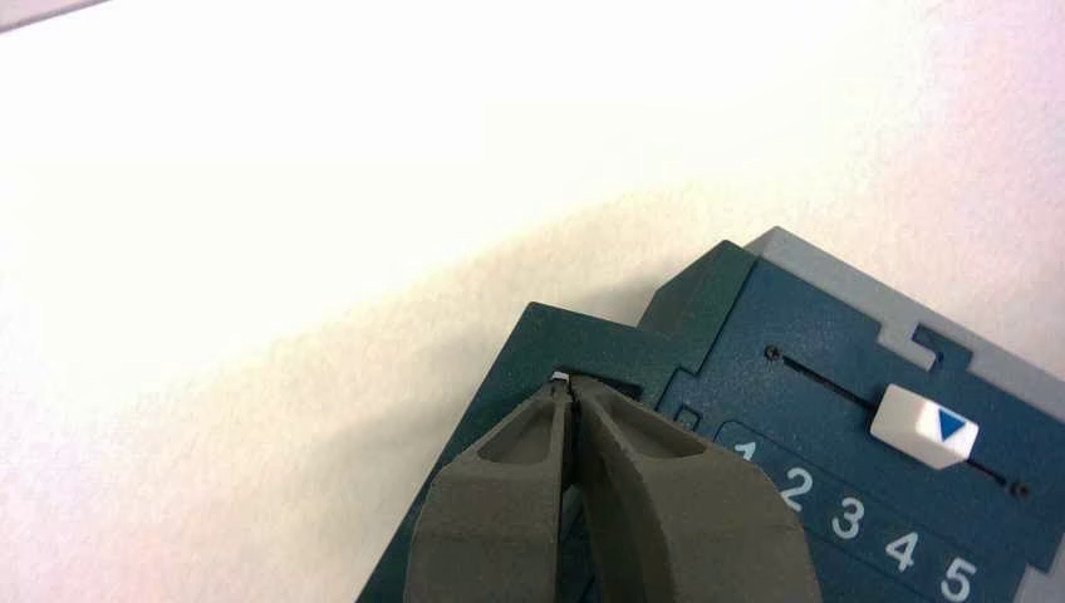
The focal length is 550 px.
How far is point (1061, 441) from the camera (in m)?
0.136
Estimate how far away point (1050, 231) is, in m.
0.238
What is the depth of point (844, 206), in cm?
23.7
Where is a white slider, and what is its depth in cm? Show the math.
Pixel: (922, 426)
Opposite edges: (910, 455), (937, 404)
Size in the image = sqrt((937 - 910)**2 + (455 - 404)**2) = 58 px
Actual size ~ 1.4 cm
Depth = focal length * actual size / size in the image = 550 * 1.4 / 58 = 13.3 cm
